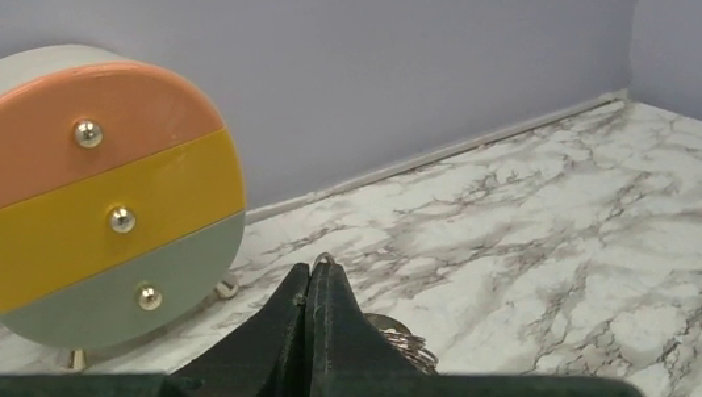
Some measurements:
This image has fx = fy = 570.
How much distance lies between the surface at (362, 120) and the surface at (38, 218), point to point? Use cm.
Around 42.9 centimetres, point to point.

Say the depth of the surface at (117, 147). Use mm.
Its depth is about 438 millimetres.

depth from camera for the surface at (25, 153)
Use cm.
About 40.2 centimetres from the camera.

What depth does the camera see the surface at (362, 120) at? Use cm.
Approximately 74.9 centimetres.

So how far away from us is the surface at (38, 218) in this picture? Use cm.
It's 41.9 centimetres away.

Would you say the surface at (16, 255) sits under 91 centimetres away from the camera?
yep

